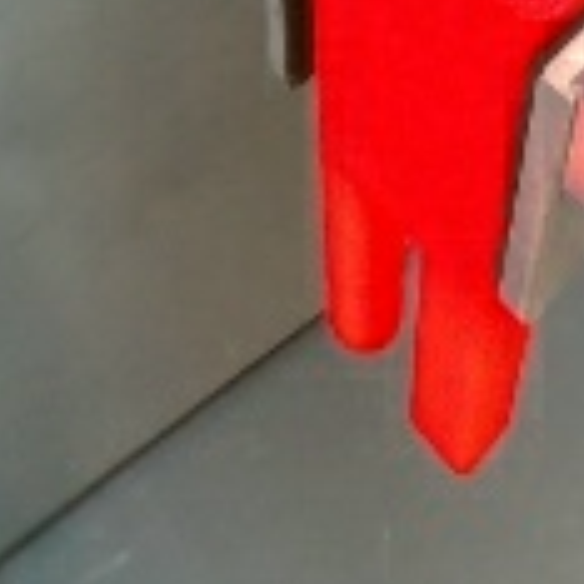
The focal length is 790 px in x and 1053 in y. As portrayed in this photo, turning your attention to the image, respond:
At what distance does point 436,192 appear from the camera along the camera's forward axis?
0.139m

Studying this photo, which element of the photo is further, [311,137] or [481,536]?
[311,137]

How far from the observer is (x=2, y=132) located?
33.0 centimetres

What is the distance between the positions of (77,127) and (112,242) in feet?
0.128

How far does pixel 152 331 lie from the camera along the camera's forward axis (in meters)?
0.361

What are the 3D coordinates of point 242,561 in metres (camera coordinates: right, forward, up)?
(-0.021, 0.344, -0.088)

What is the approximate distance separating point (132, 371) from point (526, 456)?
0.184 m

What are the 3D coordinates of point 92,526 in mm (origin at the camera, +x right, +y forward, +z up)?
(-88, 356, -78)

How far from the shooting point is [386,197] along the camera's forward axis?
0.153 metres

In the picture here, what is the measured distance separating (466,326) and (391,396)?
22.8 centimetres

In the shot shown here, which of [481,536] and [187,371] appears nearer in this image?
[481,536]

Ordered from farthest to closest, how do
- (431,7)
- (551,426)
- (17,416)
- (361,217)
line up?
(551,426) > (17,416) > (361,217) > (431,7)

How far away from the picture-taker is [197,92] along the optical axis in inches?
14.13

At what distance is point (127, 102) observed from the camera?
13.70 inches

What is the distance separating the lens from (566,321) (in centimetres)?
39.0

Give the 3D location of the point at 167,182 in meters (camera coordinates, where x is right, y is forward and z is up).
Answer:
(-0.055, 0.357, 0.037)

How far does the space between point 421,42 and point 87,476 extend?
0.889ft

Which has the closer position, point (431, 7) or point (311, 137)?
point (431, 7)

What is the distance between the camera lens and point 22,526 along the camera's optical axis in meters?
0.346

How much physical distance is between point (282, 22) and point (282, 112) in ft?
0.733

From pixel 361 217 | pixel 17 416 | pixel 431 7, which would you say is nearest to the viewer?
pixel 431 7

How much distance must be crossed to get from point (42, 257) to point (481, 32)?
262mm

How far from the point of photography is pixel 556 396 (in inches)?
14.61
